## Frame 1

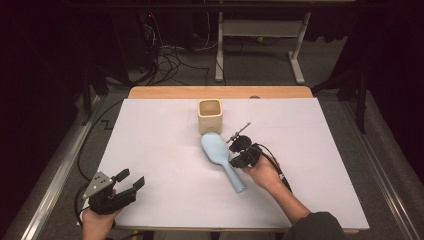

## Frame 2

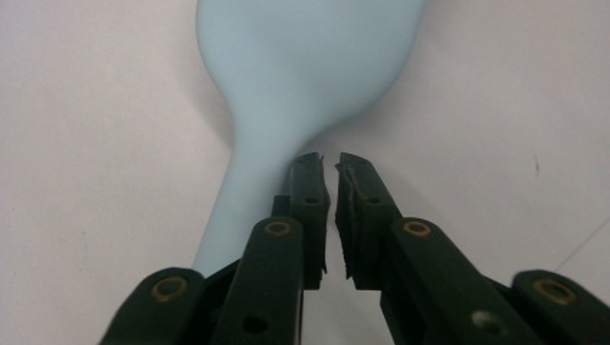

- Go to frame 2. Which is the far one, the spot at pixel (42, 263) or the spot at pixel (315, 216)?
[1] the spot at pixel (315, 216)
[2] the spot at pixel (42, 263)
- 2
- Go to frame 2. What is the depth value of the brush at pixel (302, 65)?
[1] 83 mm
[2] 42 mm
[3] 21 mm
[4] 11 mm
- 1
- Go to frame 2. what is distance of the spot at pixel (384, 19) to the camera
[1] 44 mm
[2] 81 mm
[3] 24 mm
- 2
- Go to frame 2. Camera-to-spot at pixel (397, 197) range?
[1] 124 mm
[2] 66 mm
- 1
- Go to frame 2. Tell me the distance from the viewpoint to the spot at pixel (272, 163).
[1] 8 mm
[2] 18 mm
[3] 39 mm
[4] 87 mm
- 4
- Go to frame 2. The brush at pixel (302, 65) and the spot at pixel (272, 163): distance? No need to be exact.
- 27 mm.
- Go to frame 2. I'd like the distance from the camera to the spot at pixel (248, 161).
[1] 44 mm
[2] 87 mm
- 2
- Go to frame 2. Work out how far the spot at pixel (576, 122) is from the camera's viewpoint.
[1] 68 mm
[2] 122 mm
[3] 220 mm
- 2
